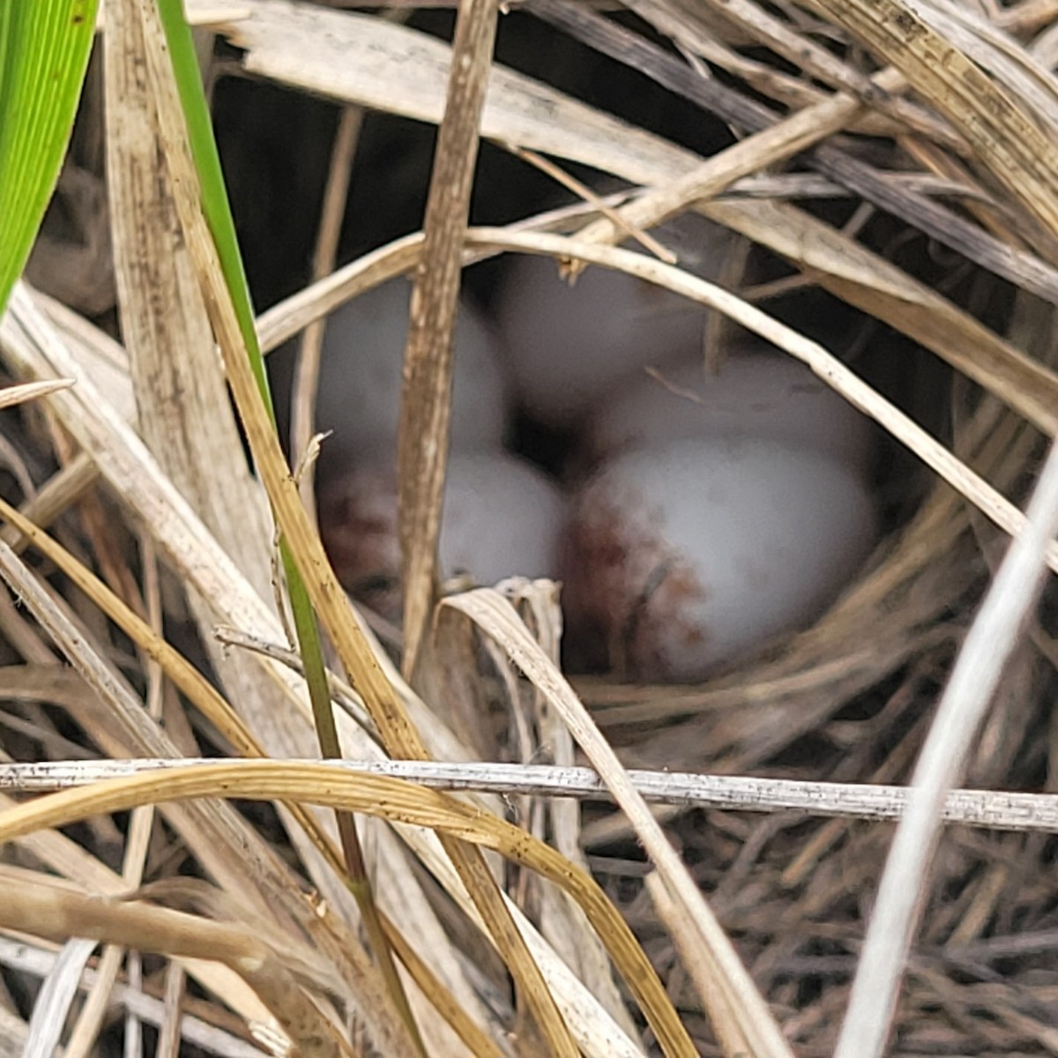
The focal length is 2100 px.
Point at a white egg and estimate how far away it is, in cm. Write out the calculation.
Position in the image: (705, 554)
Edges: (564, 607), (868, 494)
Apparent span = sqrt((868 - 564)^2 + (607 - 494)^2) = 324 px
True span ≈ 1.8 cm
Depth = focal length * true span / apparent span = 2100 * 1.8 / 324 = 11.7 cm
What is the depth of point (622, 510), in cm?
11.7
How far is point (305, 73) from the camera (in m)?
0.102
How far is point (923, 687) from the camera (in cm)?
11.2
